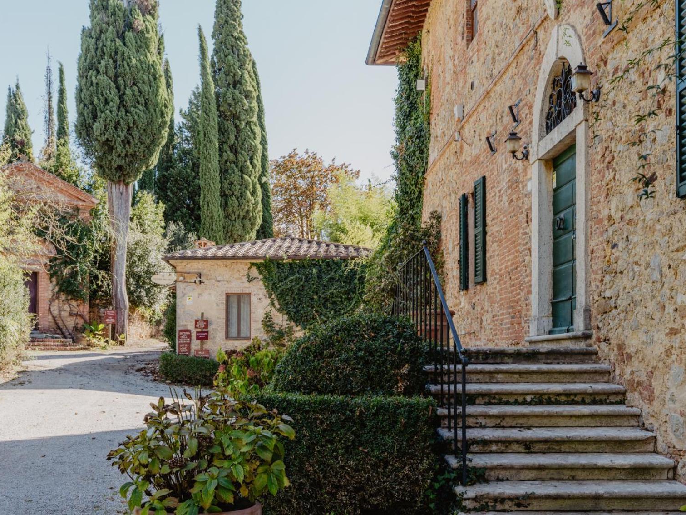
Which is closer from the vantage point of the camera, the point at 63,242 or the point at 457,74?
the point at 457,74

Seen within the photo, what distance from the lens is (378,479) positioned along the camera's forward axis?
450 centimetres

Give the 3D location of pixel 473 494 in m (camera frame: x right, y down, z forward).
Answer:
(0.84, 1.52, 4.14)

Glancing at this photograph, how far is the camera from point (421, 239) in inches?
450

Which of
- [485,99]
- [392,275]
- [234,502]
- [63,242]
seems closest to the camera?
[234,502]

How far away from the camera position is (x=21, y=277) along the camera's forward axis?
15420mm

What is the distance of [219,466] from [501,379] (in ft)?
9.12

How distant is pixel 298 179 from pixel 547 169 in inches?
1039

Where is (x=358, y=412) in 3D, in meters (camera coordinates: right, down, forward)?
(0.11, 1.10, 4.59)

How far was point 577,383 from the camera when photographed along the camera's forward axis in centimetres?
530

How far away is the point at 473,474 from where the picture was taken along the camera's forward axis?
4.34m

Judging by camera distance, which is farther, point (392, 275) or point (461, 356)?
point (392, 275)

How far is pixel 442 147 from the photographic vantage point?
36.0ft

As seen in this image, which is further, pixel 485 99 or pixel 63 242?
pixel 63 242

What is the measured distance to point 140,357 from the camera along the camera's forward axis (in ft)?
66.3

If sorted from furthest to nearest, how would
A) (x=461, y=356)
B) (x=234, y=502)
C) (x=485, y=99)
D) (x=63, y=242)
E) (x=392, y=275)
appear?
(x=63, y=242) > (x=392, y=275) > (x=485, y=99) > (x=461, y=356) > (x=234, y=502)

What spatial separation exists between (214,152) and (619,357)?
76.9ft

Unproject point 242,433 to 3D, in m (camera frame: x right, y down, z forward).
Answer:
(-0.57, 1.01, 3.69)

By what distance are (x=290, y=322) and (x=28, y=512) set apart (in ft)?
39.2

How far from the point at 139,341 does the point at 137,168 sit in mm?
7036

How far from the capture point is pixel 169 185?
31986mm

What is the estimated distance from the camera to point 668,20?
443 centimetres

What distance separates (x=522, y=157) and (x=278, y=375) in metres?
3.82
